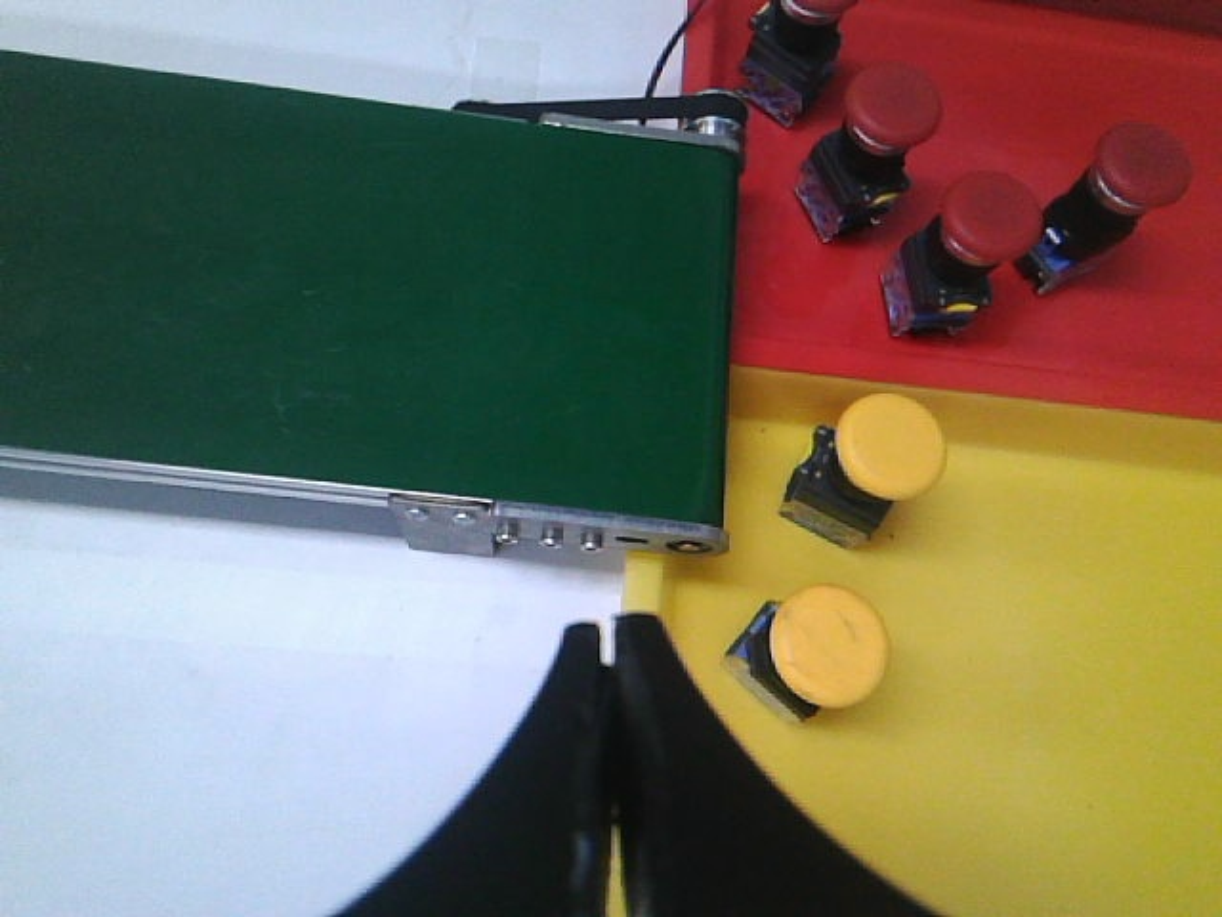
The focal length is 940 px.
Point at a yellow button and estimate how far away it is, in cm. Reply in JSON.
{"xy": [888, 440], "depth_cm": 31.9}
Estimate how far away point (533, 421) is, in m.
0.318
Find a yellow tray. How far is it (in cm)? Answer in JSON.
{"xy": [1028, 768], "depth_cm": 36.0}
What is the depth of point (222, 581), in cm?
35.9
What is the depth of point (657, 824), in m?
0.073
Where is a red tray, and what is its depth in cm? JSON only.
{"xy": [1033, 81], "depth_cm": 47.5}
